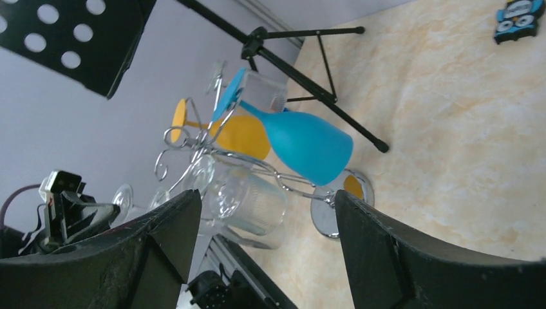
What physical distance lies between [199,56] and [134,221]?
0.809 metres

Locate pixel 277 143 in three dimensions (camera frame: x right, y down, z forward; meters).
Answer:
(0.005, -0.016, 0.338)

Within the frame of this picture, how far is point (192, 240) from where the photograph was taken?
0.442 feet

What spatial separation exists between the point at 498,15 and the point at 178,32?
723 mm

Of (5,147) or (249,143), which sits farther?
(5,147)

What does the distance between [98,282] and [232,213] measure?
246mm

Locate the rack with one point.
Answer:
(212, 151)

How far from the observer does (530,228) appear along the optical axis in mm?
330

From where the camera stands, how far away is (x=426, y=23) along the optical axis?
1.827 ft

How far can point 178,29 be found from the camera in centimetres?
78.0

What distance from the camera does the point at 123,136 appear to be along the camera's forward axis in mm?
756

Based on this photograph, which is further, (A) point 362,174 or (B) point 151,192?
(B) point 151,192

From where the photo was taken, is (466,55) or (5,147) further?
(5,147)

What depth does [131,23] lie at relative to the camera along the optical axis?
15.83 inches

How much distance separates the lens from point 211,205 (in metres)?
0.305

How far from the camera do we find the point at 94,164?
28.82 inches

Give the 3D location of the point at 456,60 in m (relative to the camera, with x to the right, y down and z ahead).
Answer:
(0.319, -0.166, 0.478)

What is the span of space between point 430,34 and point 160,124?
699 millimetres
